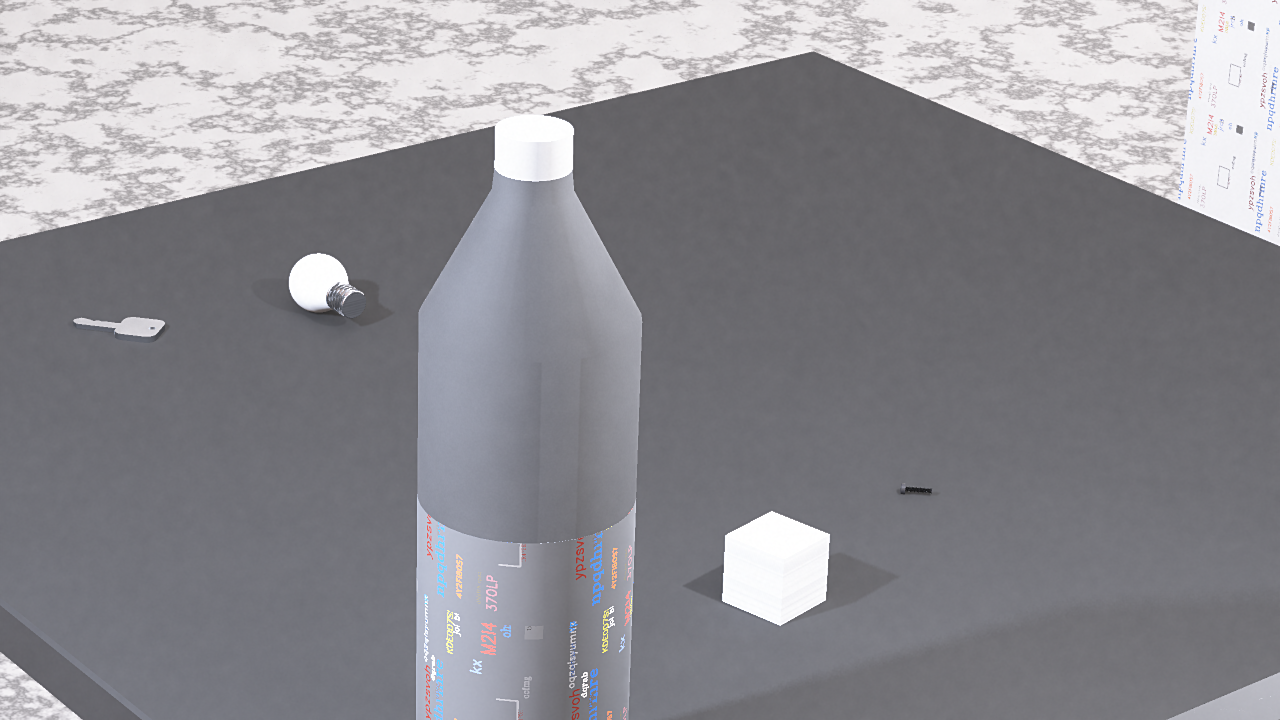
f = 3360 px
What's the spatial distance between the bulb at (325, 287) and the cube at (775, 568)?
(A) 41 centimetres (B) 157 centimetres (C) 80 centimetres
(A)

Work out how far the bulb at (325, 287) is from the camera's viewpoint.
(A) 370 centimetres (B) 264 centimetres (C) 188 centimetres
(C)

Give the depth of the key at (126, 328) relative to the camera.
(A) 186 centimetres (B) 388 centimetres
(A)

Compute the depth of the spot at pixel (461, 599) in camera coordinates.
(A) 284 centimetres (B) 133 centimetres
(B)

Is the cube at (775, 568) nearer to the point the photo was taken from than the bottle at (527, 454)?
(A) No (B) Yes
(A)

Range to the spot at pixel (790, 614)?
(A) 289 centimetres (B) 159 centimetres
(B)

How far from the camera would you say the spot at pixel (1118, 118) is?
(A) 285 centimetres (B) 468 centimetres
(B)

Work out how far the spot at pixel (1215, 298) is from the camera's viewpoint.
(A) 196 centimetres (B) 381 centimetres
(A)

